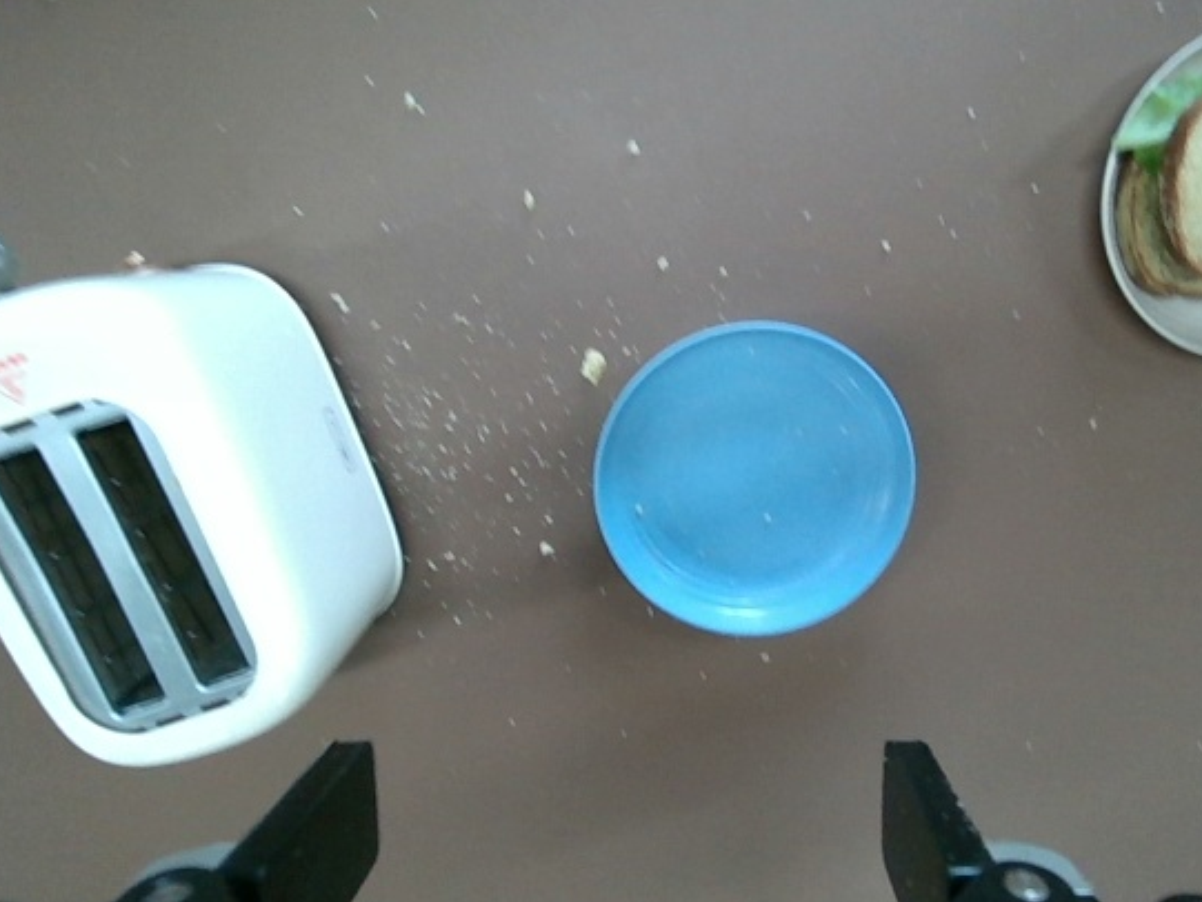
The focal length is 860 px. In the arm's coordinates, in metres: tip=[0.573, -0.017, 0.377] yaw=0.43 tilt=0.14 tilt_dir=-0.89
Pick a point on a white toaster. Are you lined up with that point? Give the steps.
White toaster: pixel (161, 509)
Where the gripper would land: (648, 401)
Gap right in the picture ≈ -0.220 m
Gap up in the picture ≈ -0.017 m
Picture right, in the arm's axes = (cos(yaw), sin(yaw)) = (cos(0.43), sin(0.43)) = (0.909, 0.417)
Picture up, in the arm's axes = (-sin(yaw), cos(yaw)) = (-0.417, 0.909)
Move = gap right × picture right + gap up × picture up = -0.220 × (0.909, 0.417) + (-0.017) × (-0.417, 0.909) = (-0.193, -0.107) m
Goal = tip + move = (0.573, -0.017) + (-0.193, -0.107) = (0.380, -0.124) m
Length of the move = √((-0.193)² + (-0.107)²) = 0.221 m
Lined up (within 0.02 m)? 0.221 ≥ 0.02, so no
